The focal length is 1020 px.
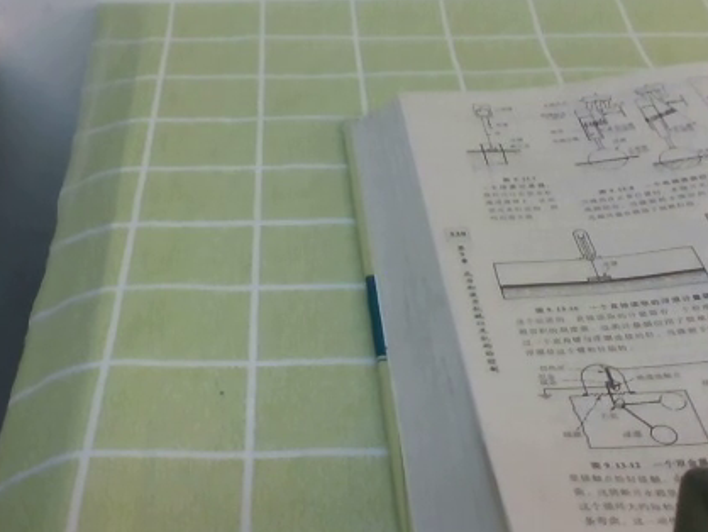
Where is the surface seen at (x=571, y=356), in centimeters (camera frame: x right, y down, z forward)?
(6.9, 2.9, 32.7)

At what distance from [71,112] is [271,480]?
1.205ft

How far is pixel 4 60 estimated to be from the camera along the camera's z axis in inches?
23.13

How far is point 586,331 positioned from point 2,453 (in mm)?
189

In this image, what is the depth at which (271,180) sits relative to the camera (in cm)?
43.3

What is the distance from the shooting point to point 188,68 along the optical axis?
505mm

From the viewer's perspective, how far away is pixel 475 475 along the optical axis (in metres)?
0.297

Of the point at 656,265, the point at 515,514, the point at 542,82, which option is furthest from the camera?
the point at 542,82

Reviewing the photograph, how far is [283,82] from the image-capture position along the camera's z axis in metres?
0.498

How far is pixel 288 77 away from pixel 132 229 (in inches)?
5.38

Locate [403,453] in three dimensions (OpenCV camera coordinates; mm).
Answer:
(16, 58, 318)

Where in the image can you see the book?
(615, 304)

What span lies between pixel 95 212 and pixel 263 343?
10.4 centimetres

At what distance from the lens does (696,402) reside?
31.2cm

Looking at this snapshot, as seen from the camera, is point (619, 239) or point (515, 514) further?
point (619, 239)

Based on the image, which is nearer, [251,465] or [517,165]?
[251,465]

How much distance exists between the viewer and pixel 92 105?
0.479 metres

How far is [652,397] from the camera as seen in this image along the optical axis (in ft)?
1.029
